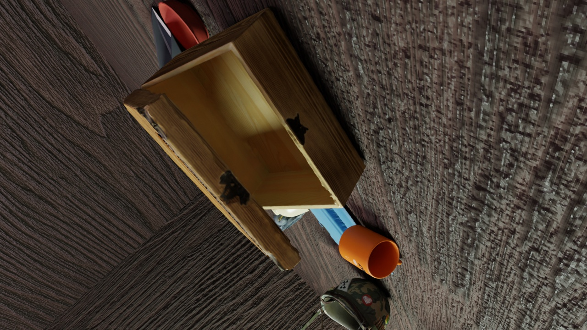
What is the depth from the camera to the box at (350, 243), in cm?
97.1
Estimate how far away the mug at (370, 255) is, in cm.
83.9
